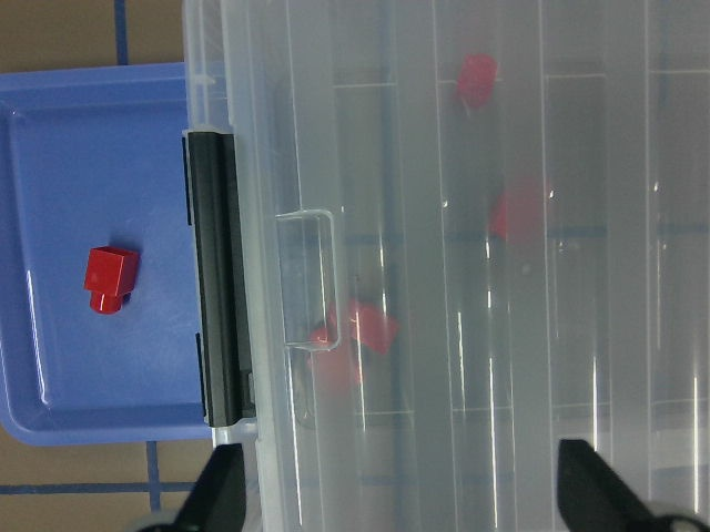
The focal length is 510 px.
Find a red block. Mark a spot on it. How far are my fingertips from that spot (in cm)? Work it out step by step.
Where the fingertips would meet: pixel (397, 452), depth: about 16.0 cm
Red block: pixel (110, 276), depth: about 45.5 cm
Ahead = object depth - fingertip depth = 45.5 - 16.0 = 29.5 cm
Right of the fingertips: about -23.1 cm
Down from the fingertips: about -5.0 cm
Straight-line distance = sqrt(ahead^2 + right^2 + down^2) = sqrt(29.5^2 + (-23.1)^2 + (-5.0)^2) = 37.8 cm
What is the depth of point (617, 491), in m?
0.115
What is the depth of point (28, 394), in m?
0.487
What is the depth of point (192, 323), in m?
0.488
